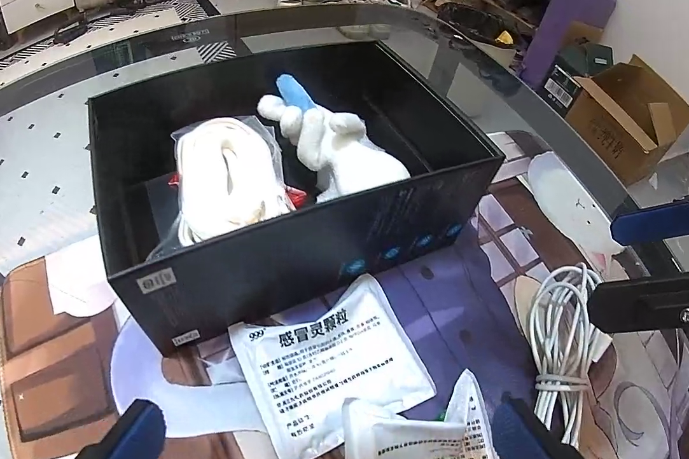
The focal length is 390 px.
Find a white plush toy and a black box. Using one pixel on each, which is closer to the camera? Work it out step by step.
White plush toy: at (345, 152), depth: about 19.5 cm
Black box: at (306, 260), depth: about 16.5 cm
Comparison: 16.5 < 19.5
Closer to the camera: black box
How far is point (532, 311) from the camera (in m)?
0.203
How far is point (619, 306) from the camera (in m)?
0.109
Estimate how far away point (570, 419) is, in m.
0.170
